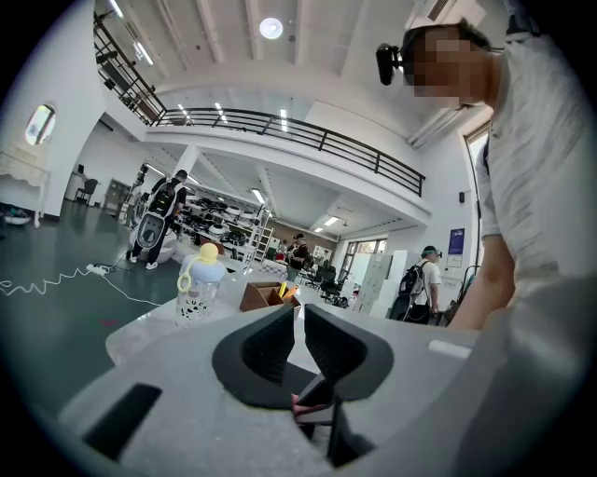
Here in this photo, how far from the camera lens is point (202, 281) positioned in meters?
0.21

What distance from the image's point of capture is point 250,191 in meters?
4.15

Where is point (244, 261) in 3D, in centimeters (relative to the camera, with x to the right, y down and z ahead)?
(-96.0, 45.4, 237.7)

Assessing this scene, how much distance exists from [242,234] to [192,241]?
167.2 cm

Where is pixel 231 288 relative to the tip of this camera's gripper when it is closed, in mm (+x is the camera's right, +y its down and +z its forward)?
(-349, 214, 540)

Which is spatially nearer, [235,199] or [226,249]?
[235,199]

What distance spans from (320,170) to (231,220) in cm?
188.3

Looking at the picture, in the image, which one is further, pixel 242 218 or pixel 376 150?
pixel 376 150

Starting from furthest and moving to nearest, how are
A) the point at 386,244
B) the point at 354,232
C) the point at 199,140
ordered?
the point at 354,232 > the point at 386,244 > the point at 199,140

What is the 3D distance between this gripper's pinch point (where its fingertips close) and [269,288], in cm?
47.8

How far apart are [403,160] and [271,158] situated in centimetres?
330.0

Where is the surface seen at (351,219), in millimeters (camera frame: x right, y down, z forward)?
(1771, -559, 4630)

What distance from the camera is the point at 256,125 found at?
2719 millimetres

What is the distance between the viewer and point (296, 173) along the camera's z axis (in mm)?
2654

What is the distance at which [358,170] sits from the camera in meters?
2.54

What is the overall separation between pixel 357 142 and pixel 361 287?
3.80 m

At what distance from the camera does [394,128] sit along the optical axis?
298.7cm

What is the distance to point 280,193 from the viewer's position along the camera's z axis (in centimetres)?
443.0

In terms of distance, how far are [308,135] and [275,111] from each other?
1.40m

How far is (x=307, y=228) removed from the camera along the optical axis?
567.1 centimetres

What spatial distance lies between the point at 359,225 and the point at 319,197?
196.8 centimetres

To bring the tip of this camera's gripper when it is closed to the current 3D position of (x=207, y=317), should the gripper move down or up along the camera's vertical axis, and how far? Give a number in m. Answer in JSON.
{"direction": "down", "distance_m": 0.111}

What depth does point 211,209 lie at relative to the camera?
2386 mm

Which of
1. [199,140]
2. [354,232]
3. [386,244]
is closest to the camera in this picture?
[199,140]

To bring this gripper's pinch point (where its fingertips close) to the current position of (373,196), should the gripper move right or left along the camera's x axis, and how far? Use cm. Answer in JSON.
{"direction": "right", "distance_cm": 147.5}

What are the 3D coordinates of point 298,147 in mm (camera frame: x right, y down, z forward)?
(-6, -1706, 2467)
